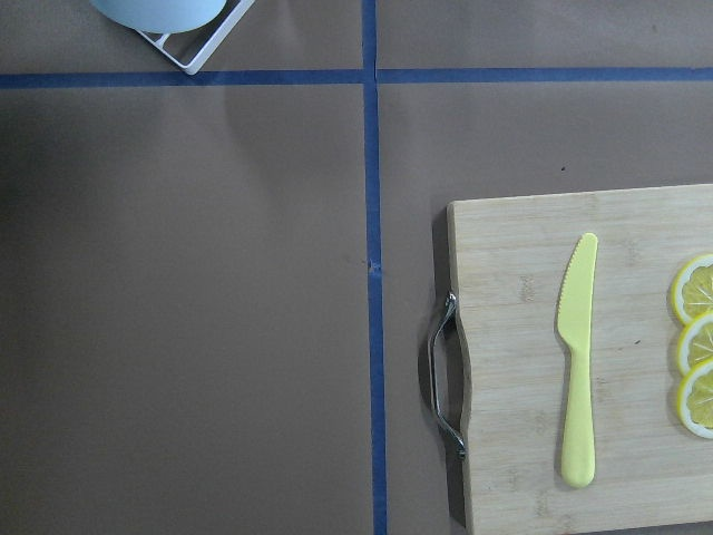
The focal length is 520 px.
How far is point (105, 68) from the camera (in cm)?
35.6
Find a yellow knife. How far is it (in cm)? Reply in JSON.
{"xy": [577, 284], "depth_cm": 35.8}
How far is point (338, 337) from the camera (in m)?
0.37
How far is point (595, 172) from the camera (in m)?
0.37
